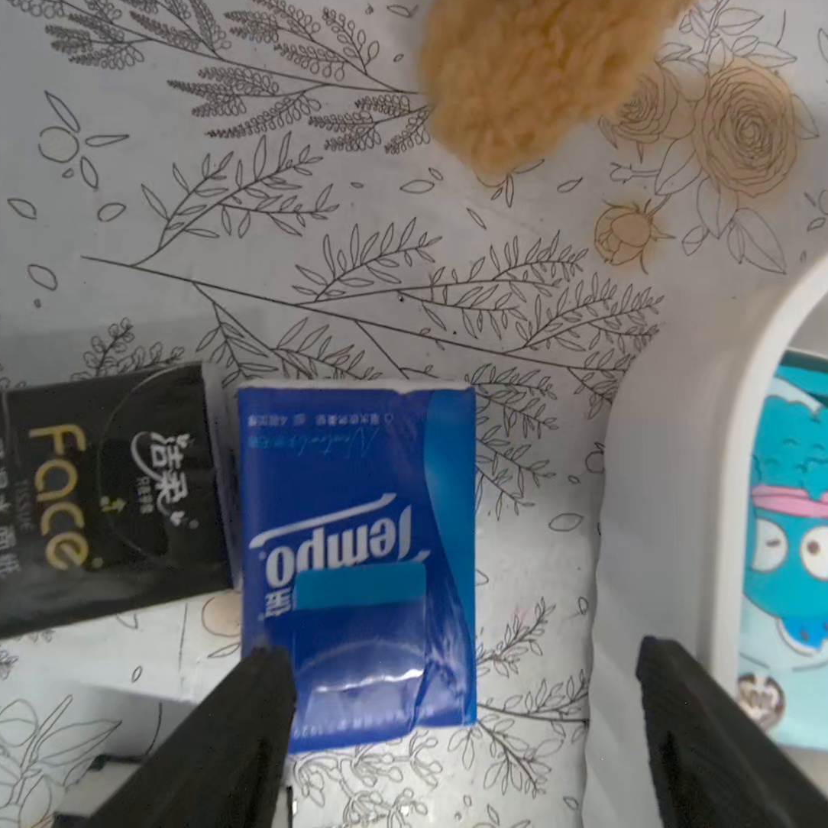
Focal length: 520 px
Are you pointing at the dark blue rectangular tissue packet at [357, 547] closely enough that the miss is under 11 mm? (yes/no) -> no
